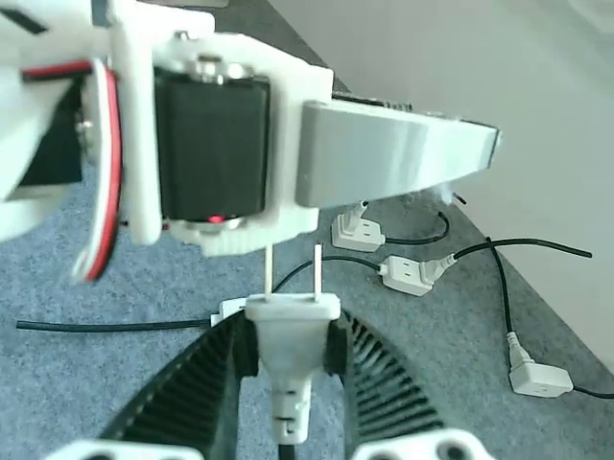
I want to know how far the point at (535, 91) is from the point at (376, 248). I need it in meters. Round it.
0.22 m
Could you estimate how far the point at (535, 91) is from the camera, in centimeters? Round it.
43 cm
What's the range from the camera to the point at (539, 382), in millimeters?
399 mm
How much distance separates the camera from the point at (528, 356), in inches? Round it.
17 in
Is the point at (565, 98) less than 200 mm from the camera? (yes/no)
no
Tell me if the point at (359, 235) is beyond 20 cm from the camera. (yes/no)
yes
